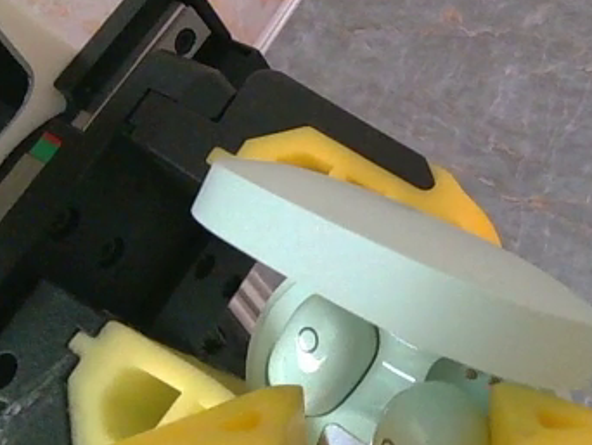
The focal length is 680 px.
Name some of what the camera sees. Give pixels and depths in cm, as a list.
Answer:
- lid (392, 264): 7.3 cm
- seated earbud (324, 350): 11.0 cm

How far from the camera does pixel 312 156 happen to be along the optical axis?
12.2 cm

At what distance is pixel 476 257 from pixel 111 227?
7.9cm

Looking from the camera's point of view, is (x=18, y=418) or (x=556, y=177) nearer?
(x=18, y=418)

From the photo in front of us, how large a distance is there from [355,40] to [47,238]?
1.646ft

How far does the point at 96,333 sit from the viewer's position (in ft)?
0.385

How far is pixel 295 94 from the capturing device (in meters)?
0.125

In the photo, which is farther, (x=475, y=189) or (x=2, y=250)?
(x=475, y=189)

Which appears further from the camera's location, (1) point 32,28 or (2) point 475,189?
(2) point 475,189

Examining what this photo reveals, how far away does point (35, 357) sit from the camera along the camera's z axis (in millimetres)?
119

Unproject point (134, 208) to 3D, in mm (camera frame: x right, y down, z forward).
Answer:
(-32, -3, 141)

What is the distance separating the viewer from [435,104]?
20.29 inches

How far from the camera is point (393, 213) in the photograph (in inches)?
3.63

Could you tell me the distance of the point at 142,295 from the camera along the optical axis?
0.510 feet

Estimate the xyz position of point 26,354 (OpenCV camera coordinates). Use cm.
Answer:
(-4.3, 2.1, 12.0)

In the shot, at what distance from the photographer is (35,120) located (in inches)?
5.39

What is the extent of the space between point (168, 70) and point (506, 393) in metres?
0.084

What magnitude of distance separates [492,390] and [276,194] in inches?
1.54
